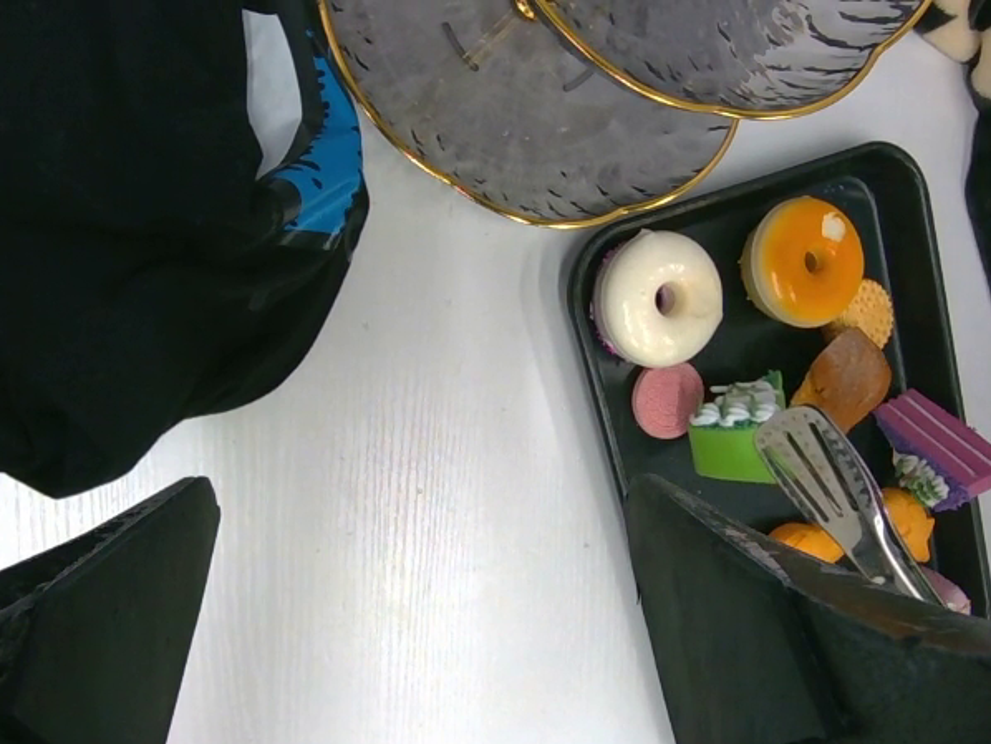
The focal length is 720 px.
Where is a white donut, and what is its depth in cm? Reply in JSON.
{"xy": [658, 307], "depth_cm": 37.3}
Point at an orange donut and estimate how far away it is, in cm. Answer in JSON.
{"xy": [806, 260], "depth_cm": 39.4}
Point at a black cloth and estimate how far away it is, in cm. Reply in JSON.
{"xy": [10, 294], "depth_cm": 23.3}
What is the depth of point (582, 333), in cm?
35.6
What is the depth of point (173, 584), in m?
0.121
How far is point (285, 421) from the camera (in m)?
0.337
